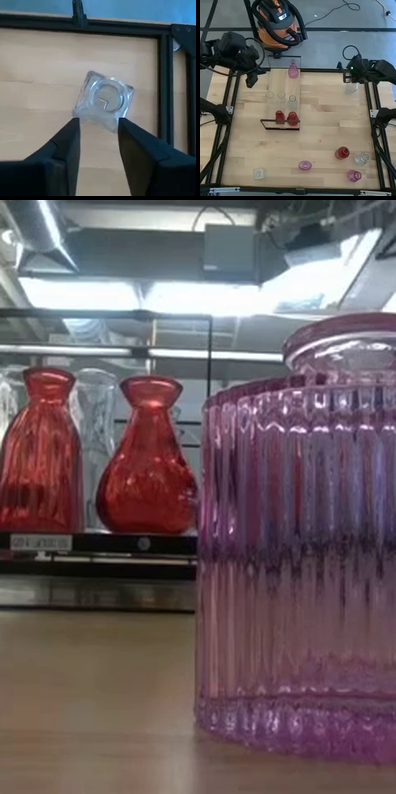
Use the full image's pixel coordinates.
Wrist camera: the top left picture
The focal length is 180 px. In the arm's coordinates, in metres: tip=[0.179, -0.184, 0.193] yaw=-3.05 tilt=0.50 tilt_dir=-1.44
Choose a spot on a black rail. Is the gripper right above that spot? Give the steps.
Black rail: pixel (166, 86)
Going straight down, the gripper lands at: (92, 124)
Offset right in the picture: about 0.131 m
Offset up in the picture: about 0.066 m
Picture right, in the arm's axes = (cos(yaw), sin(yaw)) = (cos(-3.05), sin(-3.05)) = (-0.996, -0.091)
Picture up, in the arm's axes = (-sin(yaw), cos(yaw)) = (0.091, -0.996)
Move = offset right * picture right + offset up * picture up = 0.131 * (-0.996, -0.091) + 0.066 * (0.091, -0.996) = (-0.124, -0.078) m
Target = tip + move = (0.179, -0.184) + (-0.124, -0.078) = (0.055, -0.262) m
Distance to move = sqrt((-0.124)^2 + (-0.078)^2) = 0.146 m
Lined up (within 0.02 m)? 0.146 >= 0.02, so no
